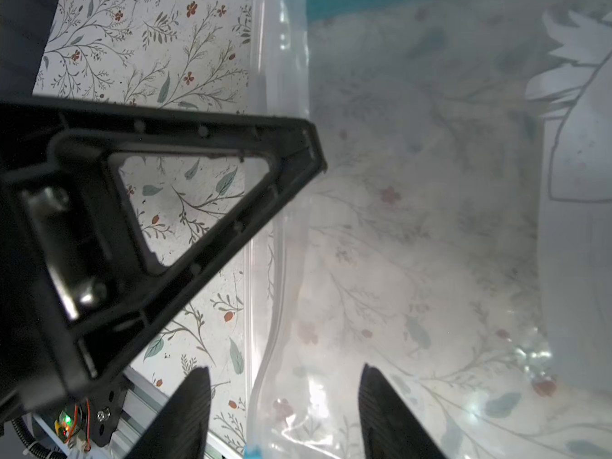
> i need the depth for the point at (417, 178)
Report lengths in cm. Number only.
23.4
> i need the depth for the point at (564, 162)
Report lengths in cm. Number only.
20.4
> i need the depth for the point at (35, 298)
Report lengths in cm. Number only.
6.1
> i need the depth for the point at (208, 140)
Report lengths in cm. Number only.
7.9
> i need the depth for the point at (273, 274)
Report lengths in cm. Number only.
27.1
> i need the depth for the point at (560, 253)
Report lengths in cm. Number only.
20.3
